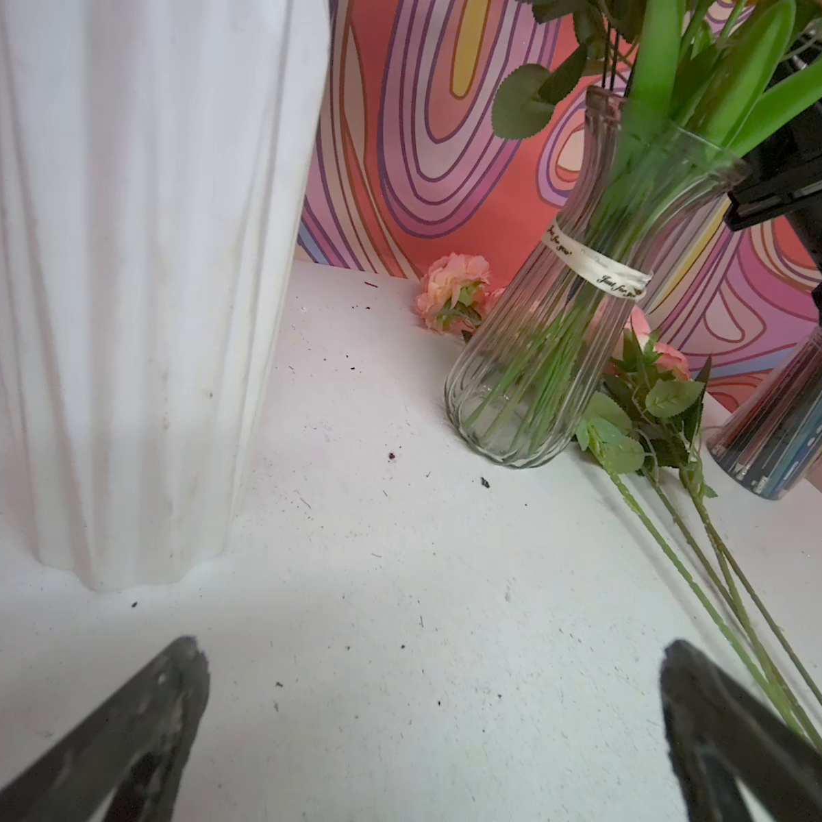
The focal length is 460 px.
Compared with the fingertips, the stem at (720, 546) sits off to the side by 22 centimetres to the right.
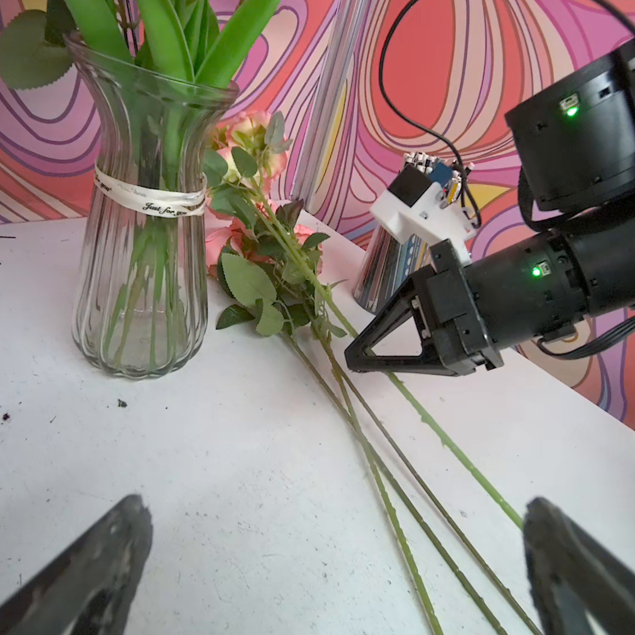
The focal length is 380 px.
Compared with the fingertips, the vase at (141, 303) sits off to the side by 14 centimetres to the left.
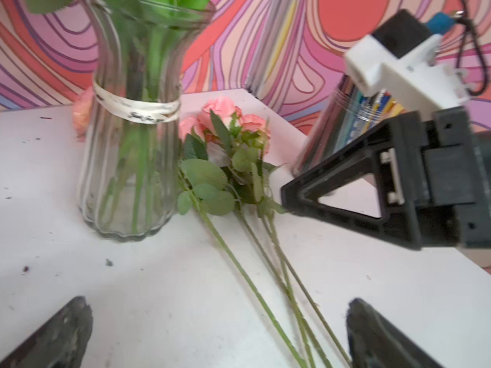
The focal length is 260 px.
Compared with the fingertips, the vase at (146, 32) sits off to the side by 4 centimetres to the left.
